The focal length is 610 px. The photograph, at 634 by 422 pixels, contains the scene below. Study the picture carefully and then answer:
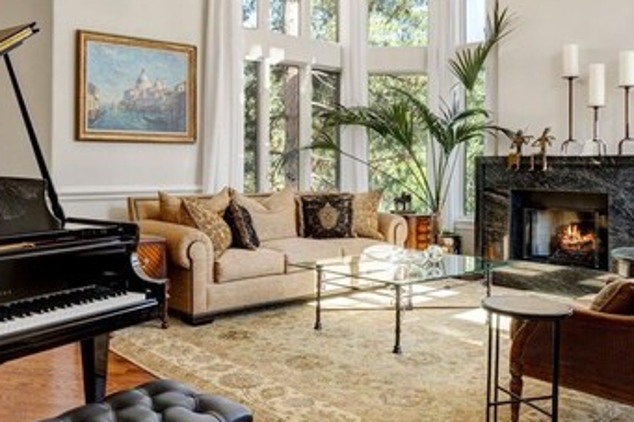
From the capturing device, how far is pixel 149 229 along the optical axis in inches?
181

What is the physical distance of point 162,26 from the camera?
17.9ft

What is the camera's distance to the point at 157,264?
14.3 feet

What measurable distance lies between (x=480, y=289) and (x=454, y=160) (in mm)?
1857

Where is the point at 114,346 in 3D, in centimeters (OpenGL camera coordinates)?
(-135, -89, -392)

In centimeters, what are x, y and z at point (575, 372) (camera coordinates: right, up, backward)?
(109, -68, -280)

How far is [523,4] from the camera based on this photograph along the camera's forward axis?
6516 millimetres

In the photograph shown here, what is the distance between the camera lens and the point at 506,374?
3.55m

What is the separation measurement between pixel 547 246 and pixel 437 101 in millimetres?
2019

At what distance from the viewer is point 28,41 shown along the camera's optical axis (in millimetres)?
4711

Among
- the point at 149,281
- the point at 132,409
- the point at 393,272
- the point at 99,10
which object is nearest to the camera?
the point at 132,409

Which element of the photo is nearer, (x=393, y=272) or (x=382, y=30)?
(x=393, y=272)

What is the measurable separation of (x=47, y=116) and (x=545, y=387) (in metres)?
4.03

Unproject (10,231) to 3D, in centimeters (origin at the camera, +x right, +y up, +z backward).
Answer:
(-112, -8, -210)

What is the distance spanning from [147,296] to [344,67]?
17.6ft

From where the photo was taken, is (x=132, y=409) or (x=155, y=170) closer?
(x=132, y=409)

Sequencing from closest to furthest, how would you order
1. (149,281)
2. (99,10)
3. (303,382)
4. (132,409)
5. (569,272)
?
(132,409)
(149,281)
(303,382)
(99,10)
(569,272)

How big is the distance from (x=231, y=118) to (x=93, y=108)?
140 cm

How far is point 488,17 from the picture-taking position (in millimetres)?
6878

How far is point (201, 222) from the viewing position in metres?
4.68

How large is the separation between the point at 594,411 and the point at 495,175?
3761 millimetres

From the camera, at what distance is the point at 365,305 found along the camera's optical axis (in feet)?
16.8
